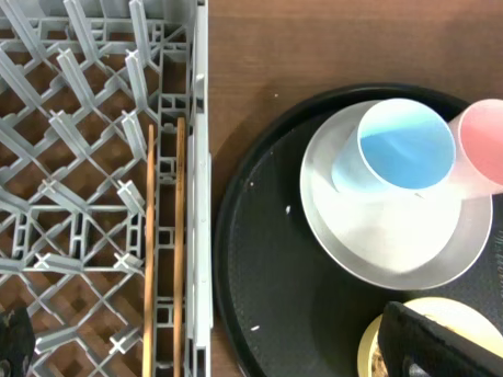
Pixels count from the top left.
Robot, how far forward along the approach axis is the large round black plastic tray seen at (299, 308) from your fingertips? (Unit: cm) Leave out the unit.
Answer:
17.6
The blue cup seen at (395, 160) closer than 40 cm to the fingertips? Yes or no?
Answer:
yes
How far is the pale round plate seen at (401, 241) displaced sideways from the gripper fingers? (Unit: cm) Leave out the unit. Use signs: + is right.
Answer:
18.7
how far sideways is the large round black plastic tray from the tool tip
(Unit: cm) Leave out the unit. Count right as positive.
Answer:
8.3
right shift needed to reach the pink cup seen at (501, 138)? Yes or no?
Answer:
yes
Given the gripper's current pointing direction, how far ahead of the fingertips is the pink cup seen at (501, 138)? (Unit: cm) Leave out the unit.
Answer:
20.5
